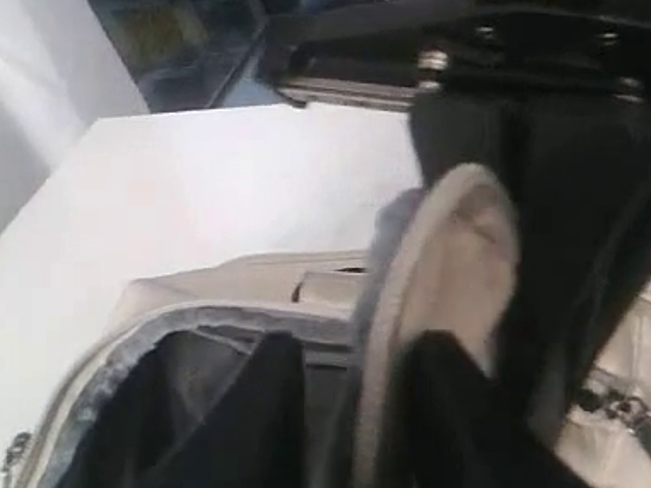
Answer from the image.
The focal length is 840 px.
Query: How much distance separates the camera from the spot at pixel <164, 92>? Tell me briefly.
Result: Relative to the camera, the spot at pixel <164, 92> sits at a depth of 2.522 m.
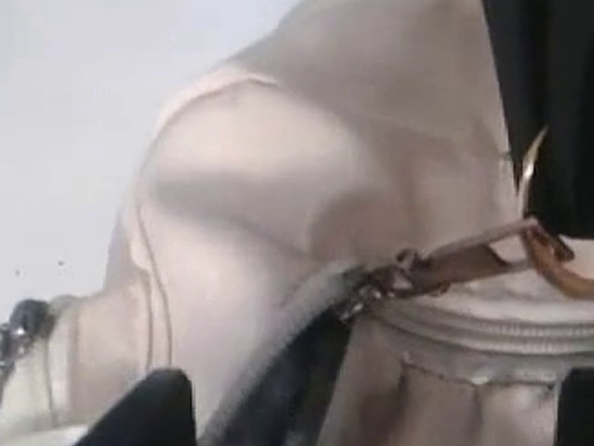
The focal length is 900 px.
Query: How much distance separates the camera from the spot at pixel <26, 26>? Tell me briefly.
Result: Relative to the camera, the spot at pixel <26, 26> sits at a depth of 0.600 m.
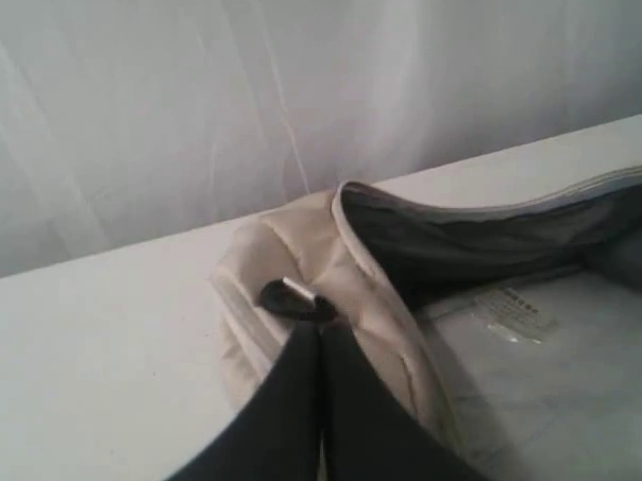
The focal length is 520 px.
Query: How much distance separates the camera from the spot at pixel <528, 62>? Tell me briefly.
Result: Relative to the camera, the spot at pixel <528, 62> sits at a depth of 0.811 m.
